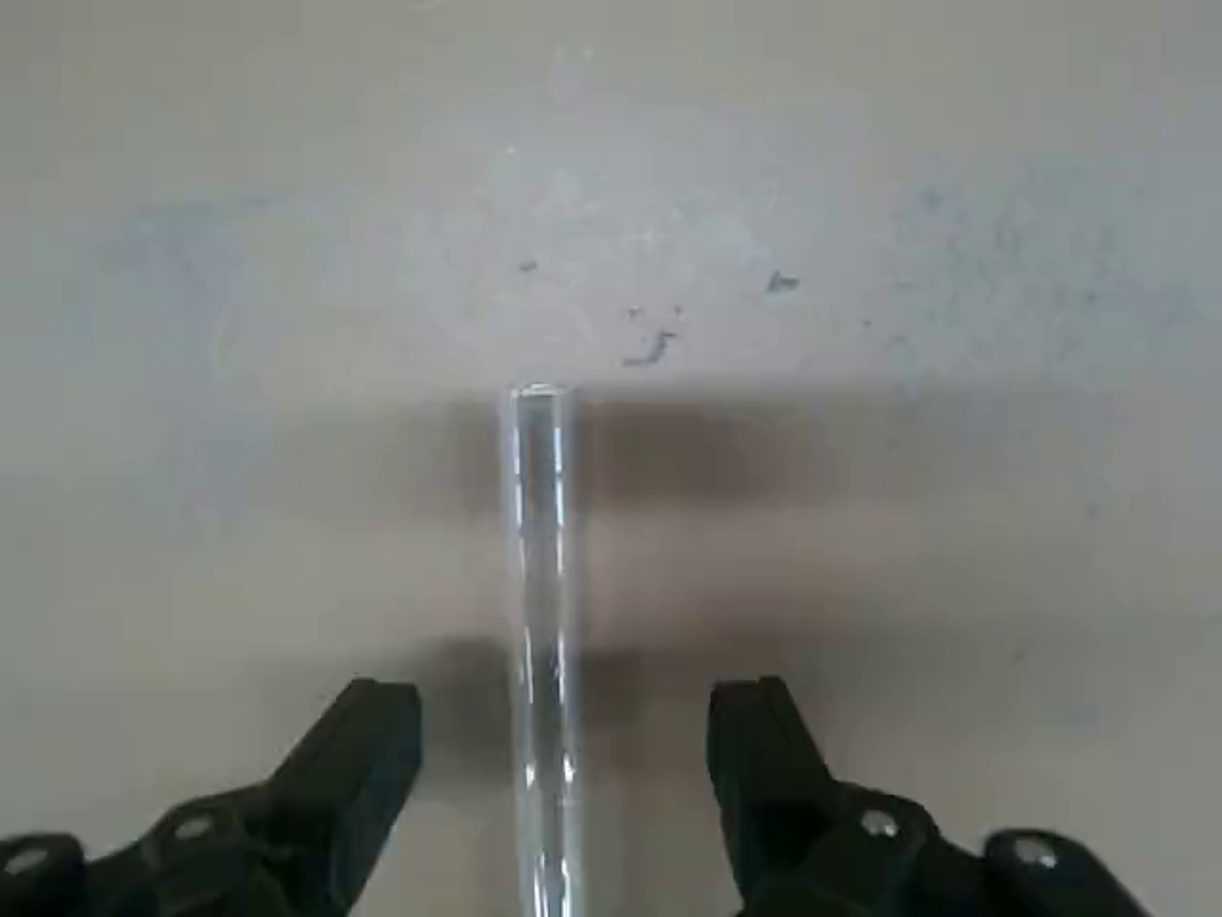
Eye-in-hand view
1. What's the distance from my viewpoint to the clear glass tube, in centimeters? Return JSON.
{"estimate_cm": 18.3}
